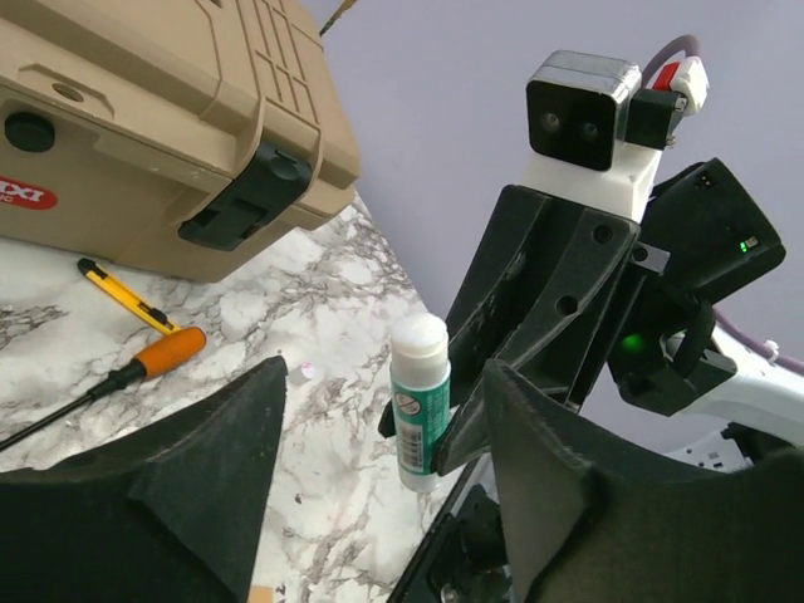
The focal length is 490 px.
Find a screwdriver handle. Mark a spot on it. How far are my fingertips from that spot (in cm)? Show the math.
Where the fingertips would meet: at (383, 370), depth ~ 14.9 cm
Screwdriver handle: at (182, 344), depth ~ 41.9 cm
Forward = object depth - fingertip depth = 41.9 - 14.9 = 27.0 cm
Right of the fingertips ~ -18.4 cm
Down from the fingertips ~ 1.3 cm
Distance = sqrt(forward**2 + right**2 + down**2) = sqrt(27.0**2 + (-18.4)**2 + 1.3**2) = 32.7 cm
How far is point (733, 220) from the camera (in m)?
0.244
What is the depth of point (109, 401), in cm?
37.7
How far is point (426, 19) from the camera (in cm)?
78.7
